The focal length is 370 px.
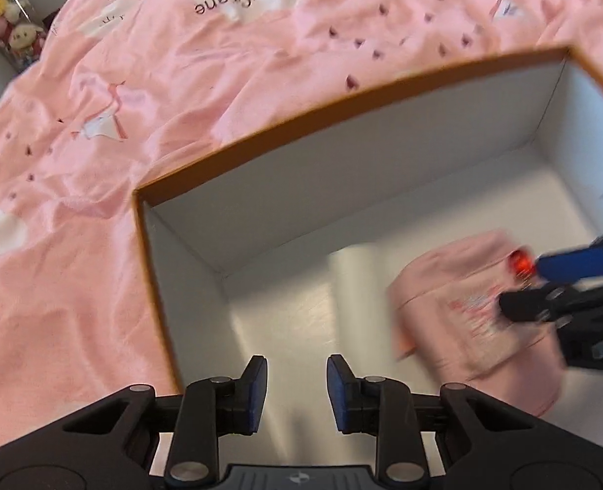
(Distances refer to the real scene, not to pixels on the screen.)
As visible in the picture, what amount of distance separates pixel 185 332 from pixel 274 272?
114mm

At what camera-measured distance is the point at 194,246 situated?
22.4 centimetres

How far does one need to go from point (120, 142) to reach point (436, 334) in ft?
1.104

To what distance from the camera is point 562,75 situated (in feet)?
0.651

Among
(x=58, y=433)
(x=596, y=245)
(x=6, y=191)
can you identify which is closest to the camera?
(x=58, y=433)

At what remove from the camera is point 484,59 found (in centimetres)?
17.5

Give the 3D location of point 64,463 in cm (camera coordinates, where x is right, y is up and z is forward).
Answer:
(-4.5, -4.0, 4.9)

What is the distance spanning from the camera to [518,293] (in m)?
0.158

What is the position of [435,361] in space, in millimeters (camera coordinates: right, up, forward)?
(75, -64, 188)

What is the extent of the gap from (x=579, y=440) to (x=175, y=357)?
0.443 ft

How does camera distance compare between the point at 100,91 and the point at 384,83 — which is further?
the point at 100,91

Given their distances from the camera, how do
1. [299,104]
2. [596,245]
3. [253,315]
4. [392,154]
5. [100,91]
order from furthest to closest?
[100,91] > [299,104] > [253,315] > [392,154] > [596,245]

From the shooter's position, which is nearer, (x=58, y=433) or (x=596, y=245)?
(x=58, y=433)

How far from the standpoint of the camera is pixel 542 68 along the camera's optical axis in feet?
0.632

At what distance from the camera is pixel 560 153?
24.2 centimetres

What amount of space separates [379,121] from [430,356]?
134mm

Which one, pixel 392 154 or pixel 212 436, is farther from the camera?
pixel 392 154

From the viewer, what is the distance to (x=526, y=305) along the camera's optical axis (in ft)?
0.494

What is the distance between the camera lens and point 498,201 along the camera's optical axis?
258 millimetres

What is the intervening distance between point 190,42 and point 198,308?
37.3cm

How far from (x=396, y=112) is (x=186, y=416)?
18.1cm

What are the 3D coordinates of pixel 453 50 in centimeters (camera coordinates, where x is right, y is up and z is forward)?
(15.1, 19.8, 31.0)

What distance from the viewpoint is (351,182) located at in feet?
0.773
